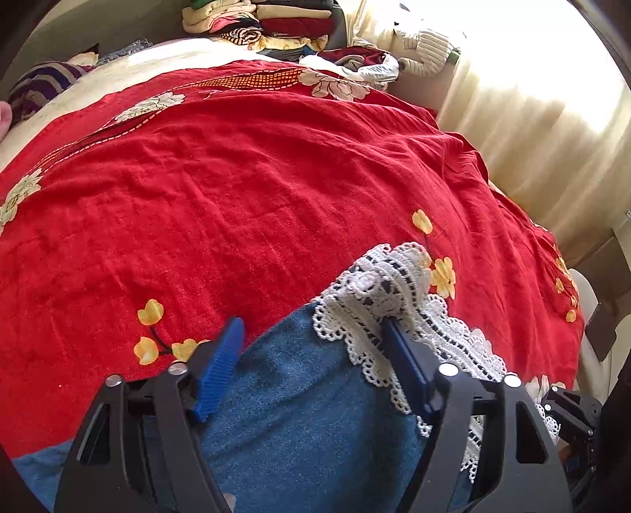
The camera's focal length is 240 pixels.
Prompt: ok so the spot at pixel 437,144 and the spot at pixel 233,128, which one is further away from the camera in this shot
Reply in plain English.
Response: It would be the spot at pixel 437,144.

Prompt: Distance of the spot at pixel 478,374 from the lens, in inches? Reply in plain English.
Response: It's roughly 3.7 in from the lens.

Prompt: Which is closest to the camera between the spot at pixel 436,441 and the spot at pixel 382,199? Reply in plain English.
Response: That's the spot at pixel 436,441.

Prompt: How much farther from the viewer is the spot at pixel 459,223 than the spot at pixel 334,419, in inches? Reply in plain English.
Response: I'd say 4.0 in.

